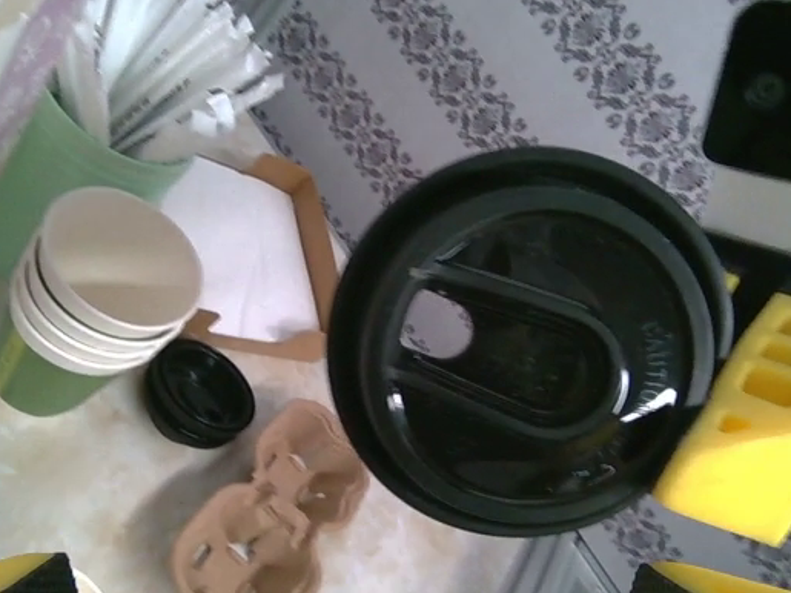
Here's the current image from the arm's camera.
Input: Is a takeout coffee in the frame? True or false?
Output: True.
